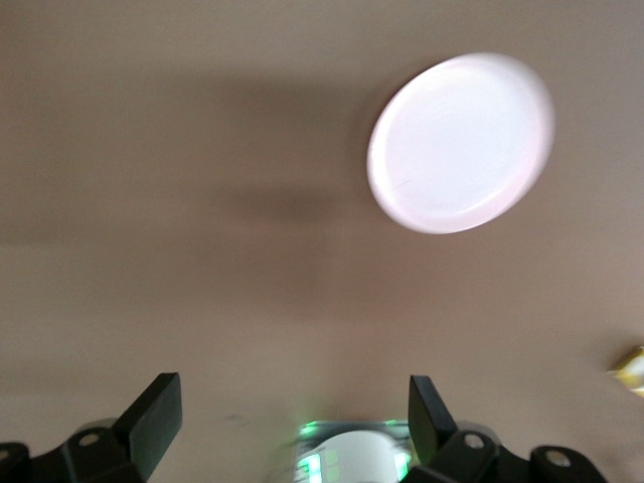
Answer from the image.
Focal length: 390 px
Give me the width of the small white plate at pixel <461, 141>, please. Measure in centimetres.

Around 20.4 centimetres

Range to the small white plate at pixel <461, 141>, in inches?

Around 16.2 inches

